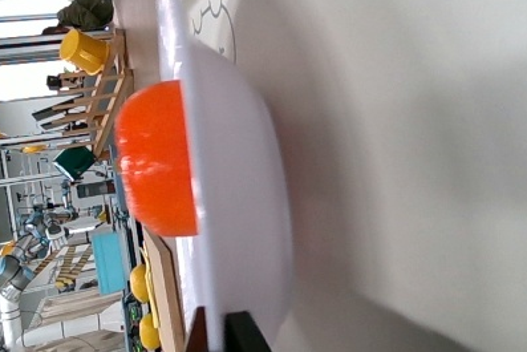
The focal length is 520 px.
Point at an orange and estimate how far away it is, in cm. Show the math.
Location: (151, 145)
Edges: (145, 89), (162, 235)
Size in the image = sqrt((162 - 145)^2 + (235 - 89)^2) = 147 px
Actual size: about 6.0 cm
Depth = focal length * actual size / size in the image = 520 * 6.0 / 147 = 21.2 cm
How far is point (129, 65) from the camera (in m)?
0.985
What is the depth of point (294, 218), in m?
0.232
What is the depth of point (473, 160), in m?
0.115
